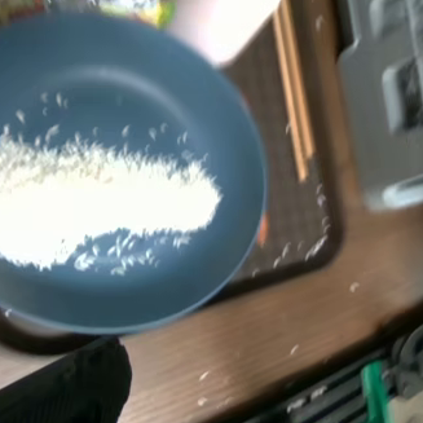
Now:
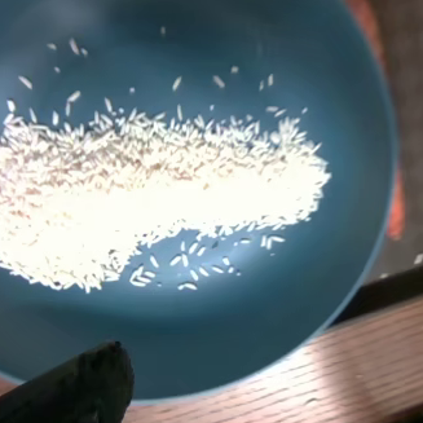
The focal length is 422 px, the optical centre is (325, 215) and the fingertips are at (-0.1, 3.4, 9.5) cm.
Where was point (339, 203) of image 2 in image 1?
[227, 217]
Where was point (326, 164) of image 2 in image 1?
[220, 189]
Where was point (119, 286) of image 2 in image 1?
[65, 268]
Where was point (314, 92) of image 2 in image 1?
[215, 145]
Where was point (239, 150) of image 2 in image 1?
[164, 175]
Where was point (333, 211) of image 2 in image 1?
[222, 223]
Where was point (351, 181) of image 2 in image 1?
[236, 203]
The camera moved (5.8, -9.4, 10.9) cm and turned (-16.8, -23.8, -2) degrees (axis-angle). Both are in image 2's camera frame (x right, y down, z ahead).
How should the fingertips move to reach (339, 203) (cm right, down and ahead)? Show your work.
Same point in image 1: (227, 217)
Lens distortion: small
With the camera's turn undone = (227, 217) rotated by (16.8, 23.8, 2) degrees = (408, 88)
Parallax in y = 88 - 203 = -115 px
Pixels from centre = 88 - 215 = -127 px
Depth = (focal length · move down - pixels from centre · move ahead) / parallax = (422 · (-9.4) - (-127) · 10.9) / (-115) = (-3966.8 - (-1384.3)) / (-115) = -2582.5 / (-115) = 22.5 cm
Right of the camera = (x - centre x) · depth / focal length = (339 - 325) · 22.5 / 422 = 0.7 cm
Down from the camera = (y - centre y) · depth / focal length = (203 - 215) · 22.5 / 422 = -0.6 cm
Offset = (right, down, depth) - fingertips = (0.7, -0.6, 22.5) - (-0.1, 3.4, 9.5) = (0.8, -4.0, 13.0) cm
Between the fingers? no
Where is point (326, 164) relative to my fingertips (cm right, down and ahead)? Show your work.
Same point in image 1: (220, 189)
Lens distortion: small
With the camera's turn undone = (220, 189) rotated by (16.8, 23.8, 2) degrees = (402, 58)
Parallax in y = 58 - 164 = -106 px
Pixels from centre = 58 - 215 = -157 px
Depth = (focal length · move down - pixels from centre · move ahead) / parallax = (422 · (-9.4) - (-157) · 10.9) / (-106) = (-3966.8 - (-1711.3)) / (-106) = -2255.5 / (-106) = 21.3 cm
Right of the camera = (x - centre x) · depth / focal length = (326 - 325) · 21.3 / 422 = 0.1 cm
Down from the camera = (y - centre y) · depth / focal length = (164 - 215) · 21.3 / 422 = -2.6 cm
Offset = (right, down, depth) - fingertips = (0.1, -2.6, 21.3) - (-0.1, 3.4, 9.5) = (0.2, -6.0, 11.8) cm
Between the fingers? no
